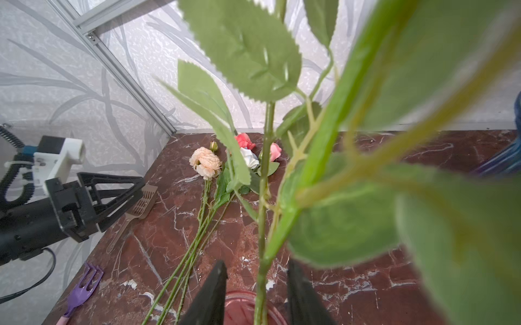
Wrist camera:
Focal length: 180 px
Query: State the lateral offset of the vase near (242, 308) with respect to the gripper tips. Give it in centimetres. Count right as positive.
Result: -0.8
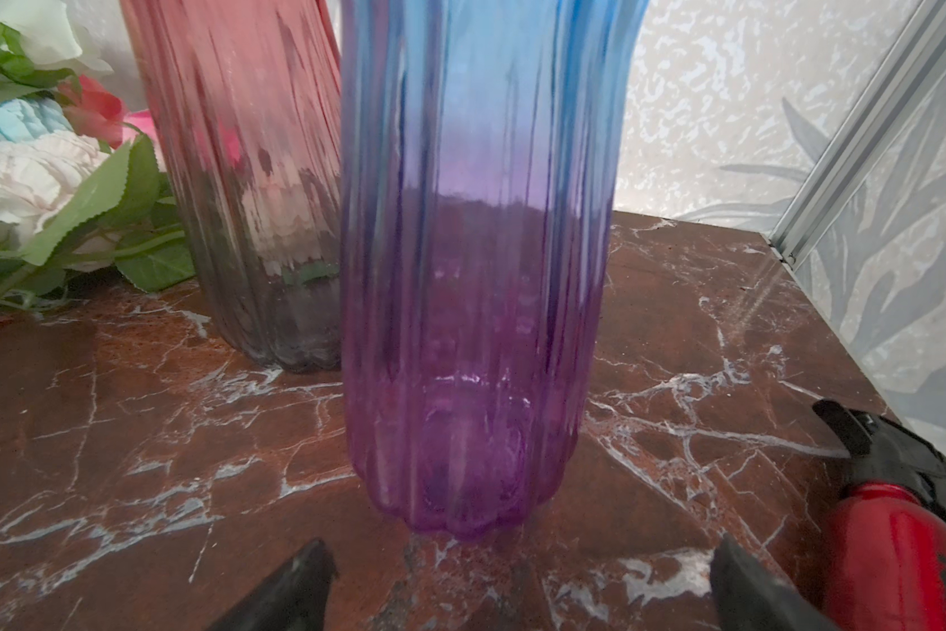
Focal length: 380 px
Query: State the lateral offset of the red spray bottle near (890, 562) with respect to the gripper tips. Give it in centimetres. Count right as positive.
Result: 15.1
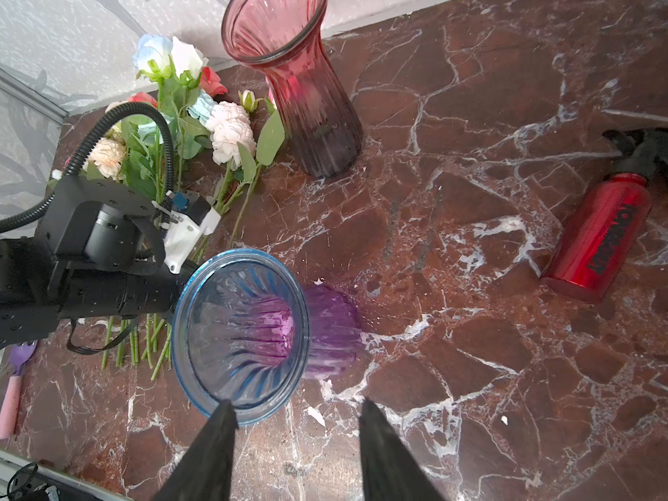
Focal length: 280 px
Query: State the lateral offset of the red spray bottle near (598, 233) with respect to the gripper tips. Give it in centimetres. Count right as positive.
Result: 28.9
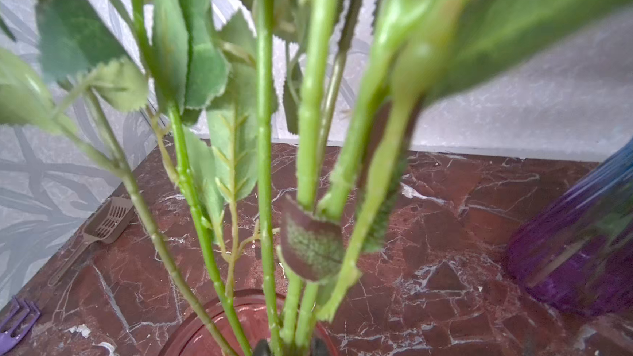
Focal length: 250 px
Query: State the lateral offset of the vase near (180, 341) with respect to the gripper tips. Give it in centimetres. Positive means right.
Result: -5.5
